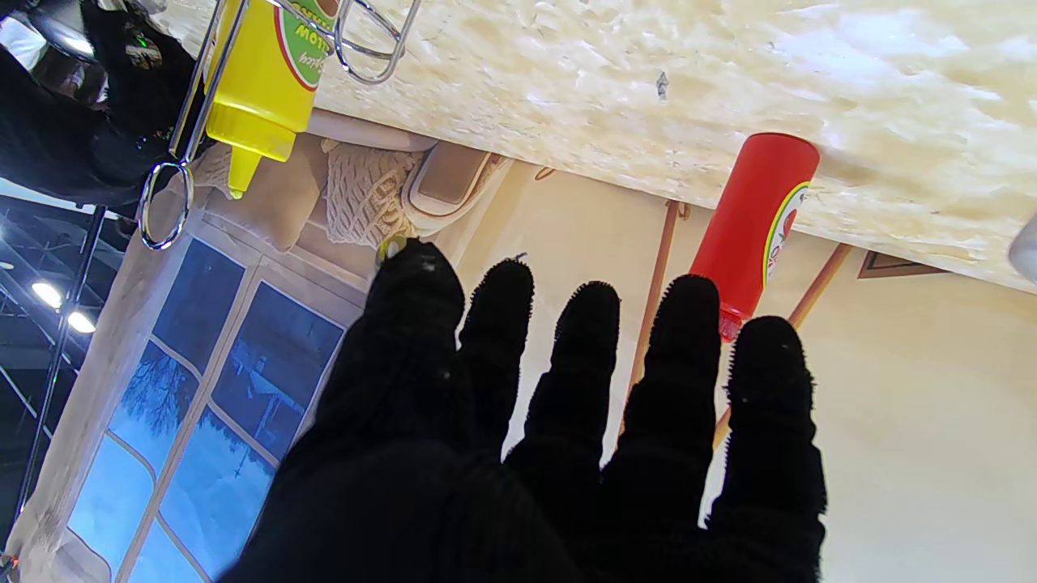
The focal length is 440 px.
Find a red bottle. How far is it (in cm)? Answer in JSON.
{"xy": [753, 219], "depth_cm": 27.7}
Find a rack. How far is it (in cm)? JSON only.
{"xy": [173, 173], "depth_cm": 20.5}
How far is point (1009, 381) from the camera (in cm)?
35.9
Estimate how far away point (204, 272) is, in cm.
75.3
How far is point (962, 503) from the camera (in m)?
0.357
